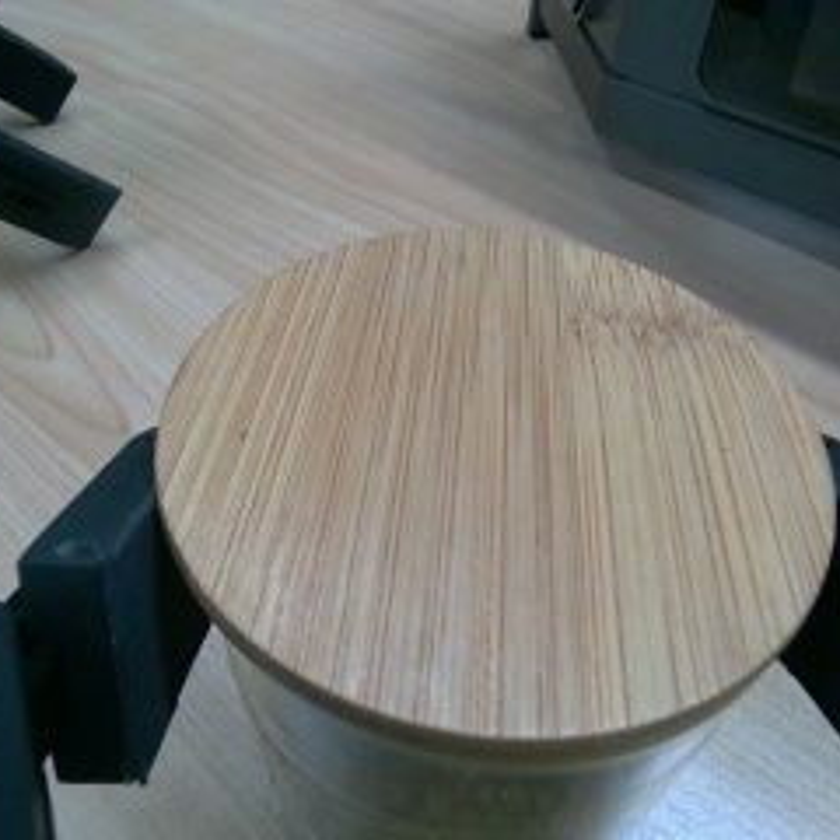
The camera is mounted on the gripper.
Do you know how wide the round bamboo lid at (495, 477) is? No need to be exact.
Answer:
5 centimetres
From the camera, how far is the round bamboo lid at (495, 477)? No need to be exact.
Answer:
6 centimetres
